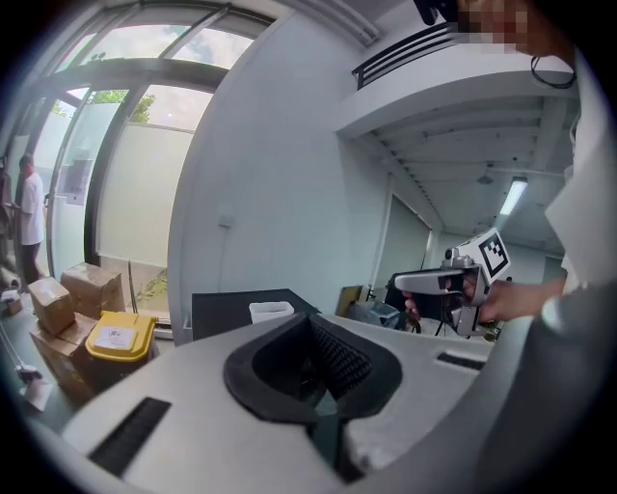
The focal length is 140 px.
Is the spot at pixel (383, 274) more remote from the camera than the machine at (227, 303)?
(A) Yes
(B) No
A
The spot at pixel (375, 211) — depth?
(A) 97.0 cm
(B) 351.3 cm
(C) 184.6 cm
C
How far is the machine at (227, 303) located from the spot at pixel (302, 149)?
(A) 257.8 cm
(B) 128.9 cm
B
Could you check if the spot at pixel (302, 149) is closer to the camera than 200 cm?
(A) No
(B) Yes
B
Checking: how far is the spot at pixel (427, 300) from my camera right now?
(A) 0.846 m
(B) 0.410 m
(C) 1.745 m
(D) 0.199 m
D
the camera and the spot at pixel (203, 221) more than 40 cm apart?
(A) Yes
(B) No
A
